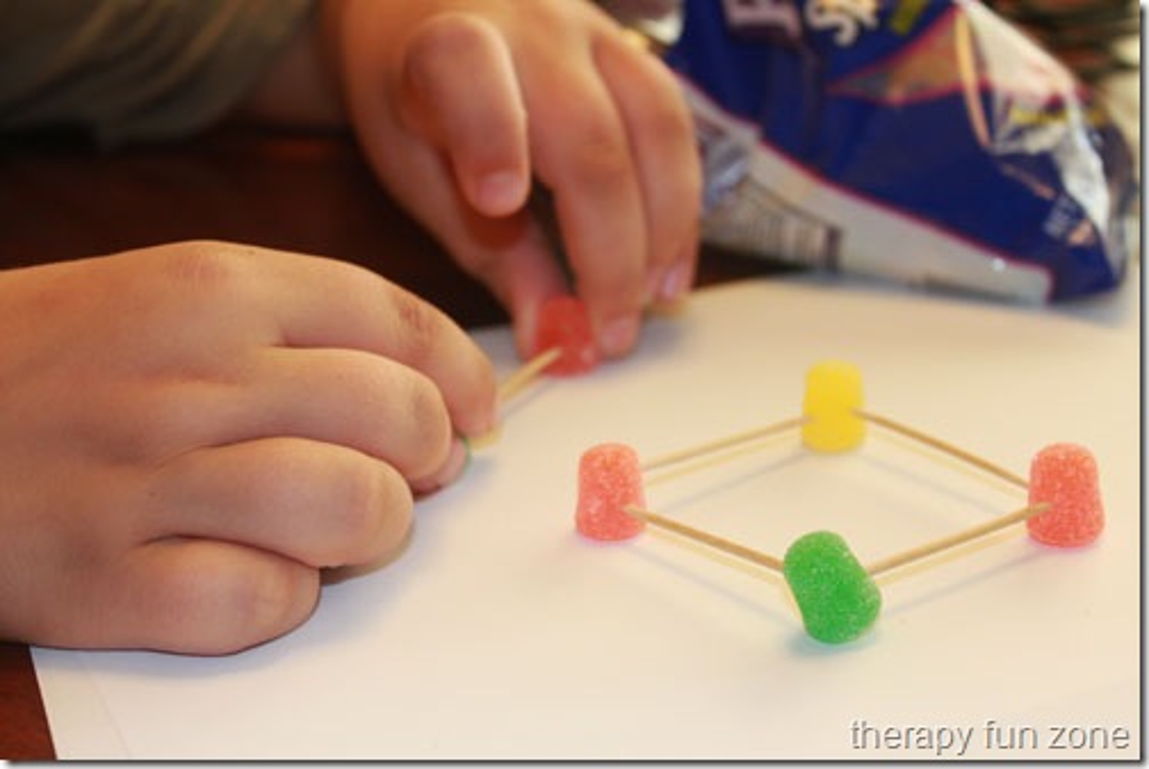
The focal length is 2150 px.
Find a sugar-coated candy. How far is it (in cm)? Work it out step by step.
Location: (830, 587)
Opposite edges: (803, 537), (856, 637)
Span in pixels = sqrt((856 - 803)**2 + (637 - 537)**2) = 113 px
True span ~ 1.9 cm
Distance from the camera = focal length * true span / span in pixels = 2150 * 1.9 / 113 = 36.2 cm
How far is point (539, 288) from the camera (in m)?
0.49
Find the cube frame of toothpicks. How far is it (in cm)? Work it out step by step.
Location: (826, 553)
Opposite edges: (580, 503), (1099, 507)
Span in pixels = sqrt((1099 - 580)**2 + (507 - 503)**2) = 519 px
True span ~ 9.5 cm
Distance from the camera = focal length * true span / span in pixels = 2150 * 9.5 / 519 = 39.4 cm
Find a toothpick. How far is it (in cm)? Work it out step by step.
Location: (956, 539)
Opposite edges: (869, 571), (1047, 505)
Span in pixels = sqrt((1047 - 869)**2 + (571 - 505)**2) = 190 px
True span ~ 3.4 cm
Distance from the camera = focal length * true span / span in pixels = 2150 * 3.4 / 190 = 38.5 cm
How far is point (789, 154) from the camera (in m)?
0.53
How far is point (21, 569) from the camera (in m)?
0.36
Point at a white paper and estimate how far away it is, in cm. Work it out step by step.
Location: (701, 614)
Opposite edges: (53, 715), (1138, 468)
Span in pixels = sqrt((1138 - 53)**2 + (715 - 468)**2) = 1113 px
True span ~ 19.5 cm
Distance from the camera = focal length * true span / span in pixels = 2150 * 19.5 / 1113 = 37.7 cm
